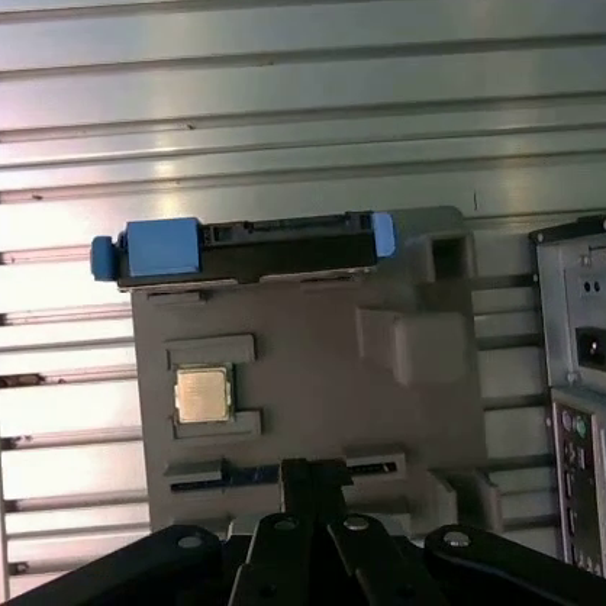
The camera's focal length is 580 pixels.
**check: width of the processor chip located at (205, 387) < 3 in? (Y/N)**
Y.

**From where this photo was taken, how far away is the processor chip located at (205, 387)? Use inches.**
13.8 in.

